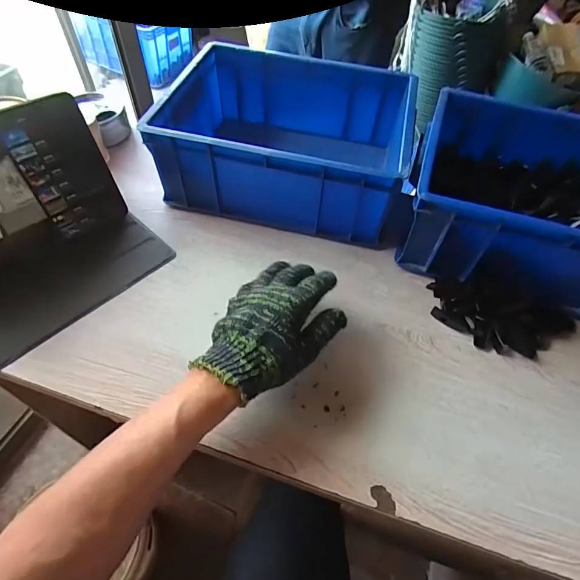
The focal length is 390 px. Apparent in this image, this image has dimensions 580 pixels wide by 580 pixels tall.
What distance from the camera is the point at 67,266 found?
2.043ft

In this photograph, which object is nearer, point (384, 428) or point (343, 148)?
point (384, 428)

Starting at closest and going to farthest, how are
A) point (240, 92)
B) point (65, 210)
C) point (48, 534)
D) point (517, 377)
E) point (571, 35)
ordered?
point (48, 534) < point (517, 377) < point (65, 210) < point (240, 92) < point (571, 35)

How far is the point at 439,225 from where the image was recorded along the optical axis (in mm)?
452

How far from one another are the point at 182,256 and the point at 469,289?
14.63 inches

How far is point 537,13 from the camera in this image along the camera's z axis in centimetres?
136.1

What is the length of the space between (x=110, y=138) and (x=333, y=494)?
0.613m

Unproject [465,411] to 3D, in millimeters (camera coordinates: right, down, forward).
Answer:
(189, 131, 415)

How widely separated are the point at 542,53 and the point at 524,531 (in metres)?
1.449

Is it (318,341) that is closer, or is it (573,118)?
(318,341)

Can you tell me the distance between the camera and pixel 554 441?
400mm

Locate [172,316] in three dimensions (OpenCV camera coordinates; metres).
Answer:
(-0.143, 0.032, 0.468)

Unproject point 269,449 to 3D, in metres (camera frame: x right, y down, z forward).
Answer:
(-0.021, 0.156, 0.379)

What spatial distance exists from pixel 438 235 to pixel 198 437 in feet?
1.144

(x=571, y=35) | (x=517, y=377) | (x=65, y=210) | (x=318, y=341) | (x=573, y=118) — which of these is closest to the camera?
(x=318, y=341)

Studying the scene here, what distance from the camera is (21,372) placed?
41.4 centimetres

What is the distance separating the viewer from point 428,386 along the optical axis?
0.430 m

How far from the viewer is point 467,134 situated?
1.973 ft

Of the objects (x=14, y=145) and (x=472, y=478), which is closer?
(x=472, y=478)

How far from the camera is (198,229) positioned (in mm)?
552

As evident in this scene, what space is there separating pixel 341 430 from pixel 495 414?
16.8cm

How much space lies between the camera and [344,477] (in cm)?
37.2

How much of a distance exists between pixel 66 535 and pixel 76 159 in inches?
16.35
